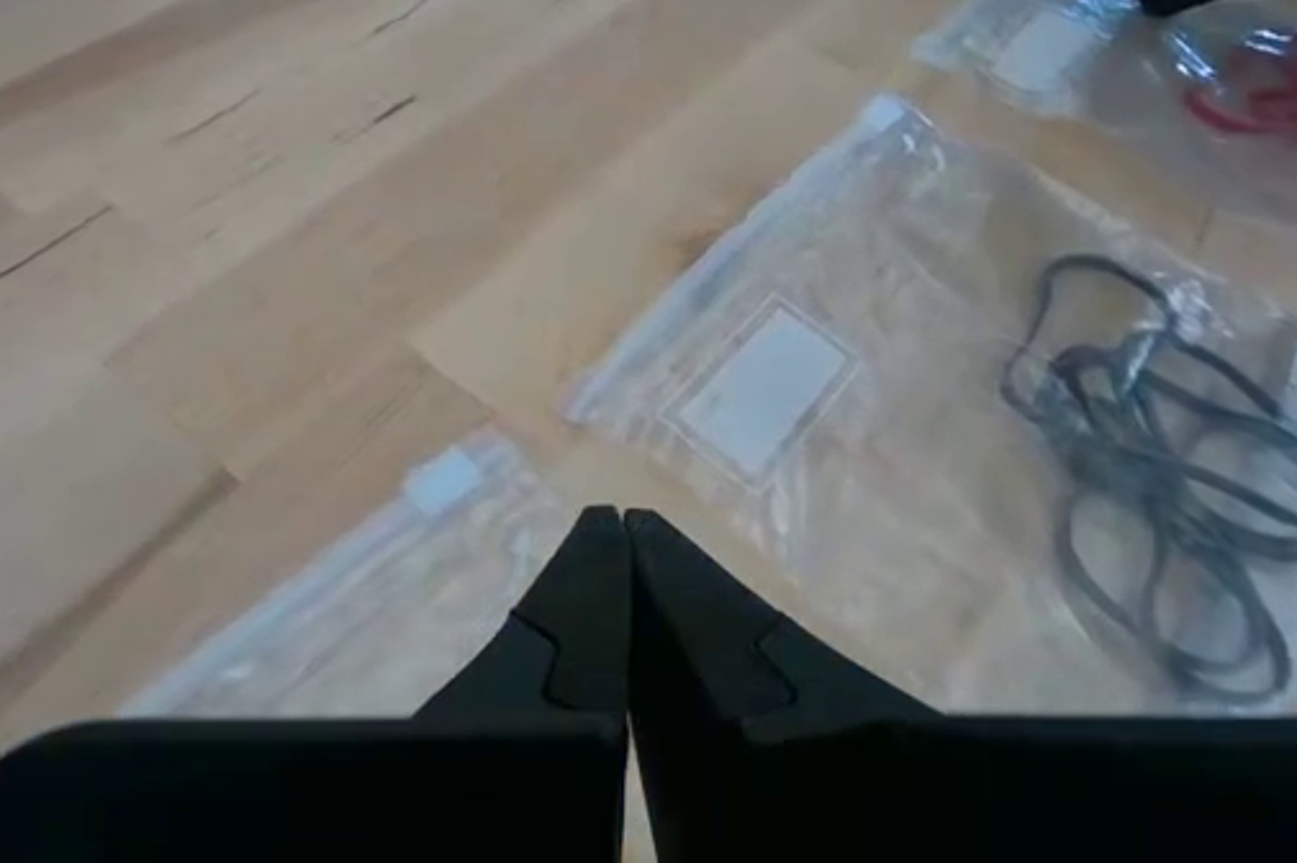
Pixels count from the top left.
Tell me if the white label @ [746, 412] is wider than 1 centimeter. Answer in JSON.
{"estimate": true}
